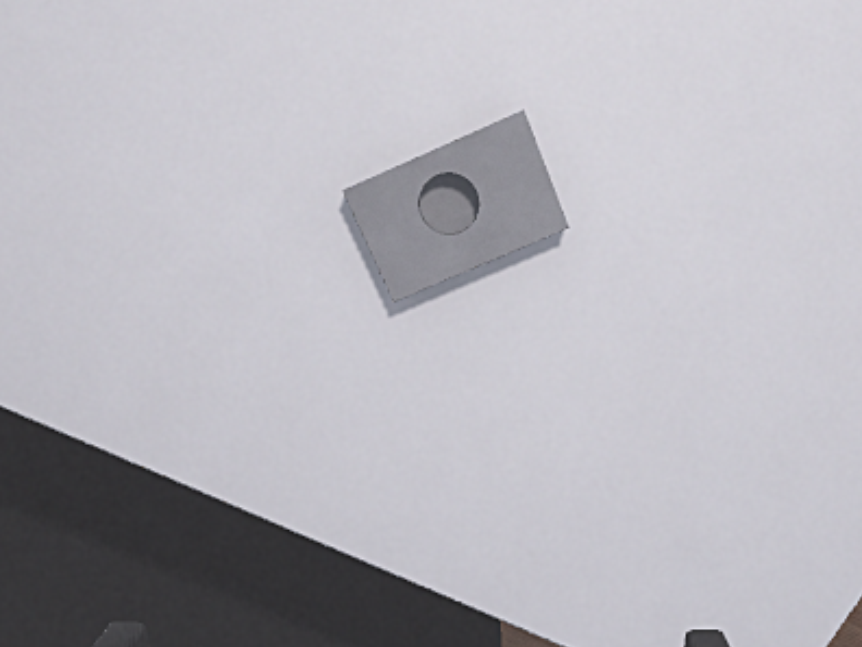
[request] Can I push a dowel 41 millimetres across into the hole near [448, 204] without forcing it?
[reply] no
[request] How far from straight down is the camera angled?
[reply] 12 degrees
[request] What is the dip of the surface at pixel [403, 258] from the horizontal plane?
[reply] 0 degrees
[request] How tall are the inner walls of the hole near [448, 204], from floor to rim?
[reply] 11 millimetres
